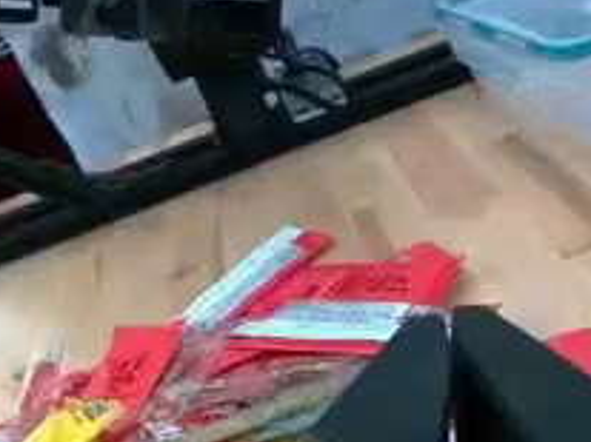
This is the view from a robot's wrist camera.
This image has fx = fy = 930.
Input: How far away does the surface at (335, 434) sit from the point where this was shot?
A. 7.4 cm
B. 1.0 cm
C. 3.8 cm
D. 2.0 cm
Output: A
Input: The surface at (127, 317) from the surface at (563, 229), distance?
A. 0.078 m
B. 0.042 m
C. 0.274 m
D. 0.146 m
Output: C
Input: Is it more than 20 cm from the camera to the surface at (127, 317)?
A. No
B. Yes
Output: B
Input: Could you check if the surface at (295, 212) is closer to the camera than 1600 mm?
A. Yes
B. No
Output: A
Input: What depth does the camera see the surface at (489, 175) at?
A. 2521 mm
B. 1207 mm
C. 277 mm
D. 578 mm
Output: D
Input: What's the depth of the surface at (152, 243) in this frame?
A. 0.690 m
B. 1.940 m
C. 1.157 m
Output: A
